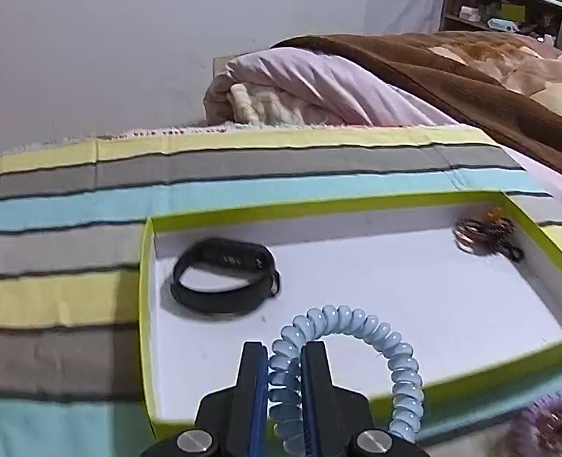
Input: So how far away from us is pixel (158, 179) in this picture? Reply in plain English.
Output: Roughly 37.6 cm.
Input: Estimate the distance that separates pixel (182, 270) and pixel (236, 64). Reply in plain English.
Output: 56.3 cm or so.
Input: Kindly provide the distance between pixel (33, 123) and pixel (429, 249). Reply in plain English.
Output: ~118.6 cm
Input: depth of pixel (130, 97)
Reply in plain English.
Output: Approximately 128.9 cm.
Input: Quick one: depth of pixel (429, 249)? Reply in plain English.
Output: Around 31.8 cm.
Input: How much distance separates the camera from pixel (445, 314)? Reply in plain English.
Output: 26.5 cm, roughly.
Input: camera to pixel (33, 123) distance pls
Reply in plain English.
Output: It's roughly 111.0 cm from the lens.
